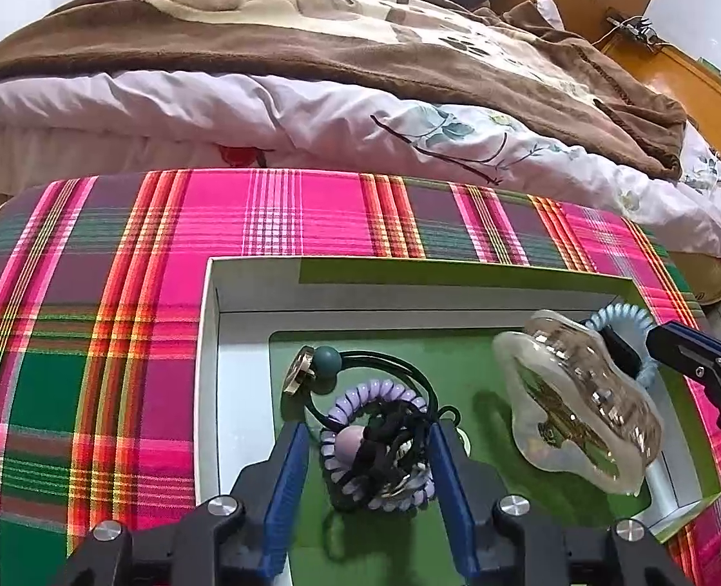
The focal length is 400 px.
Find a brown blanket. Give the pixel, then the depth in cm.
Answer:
(312,38), 58.9 cm

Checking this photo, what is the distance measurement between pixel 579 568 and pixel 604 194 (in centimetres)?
63.4

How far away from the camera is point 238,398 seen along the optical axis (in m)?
0.149

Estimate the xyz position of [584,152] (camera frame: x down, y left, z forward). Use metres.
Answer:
(-0.241, -0.367, 0.554)

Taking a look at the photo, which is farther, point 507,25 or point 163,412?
point 507,25

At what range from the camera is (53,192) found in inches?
7.86

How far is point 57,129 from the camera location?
375mm

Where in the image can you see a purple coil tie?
(351,398)

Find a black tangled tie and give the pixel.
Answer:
[390,444]

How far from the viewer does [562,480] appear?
153 millimetres

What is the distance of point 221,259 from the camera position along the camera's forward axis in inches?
5.87

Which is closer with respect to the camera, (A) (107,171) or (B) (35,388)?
(B) (35,388)

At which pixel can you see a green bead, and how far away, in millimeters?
(328, 361), 156 millimeters

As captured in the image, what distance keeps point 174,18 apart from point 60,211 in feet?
1.864

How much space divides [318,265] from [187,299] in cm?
6.7

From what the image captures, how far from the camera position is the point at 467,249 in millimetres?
239

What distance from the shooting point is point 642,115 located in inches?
34.73

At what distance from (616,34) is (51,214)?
7.532ft

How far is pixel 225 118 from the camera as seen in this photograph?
1.408 ft

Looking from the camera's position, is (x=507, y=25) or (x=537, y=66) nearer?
(x=537, y=66)

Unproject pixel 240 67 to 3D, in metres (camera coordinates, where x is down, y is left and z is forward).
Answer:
(-0.306, 0.162, 0.453)
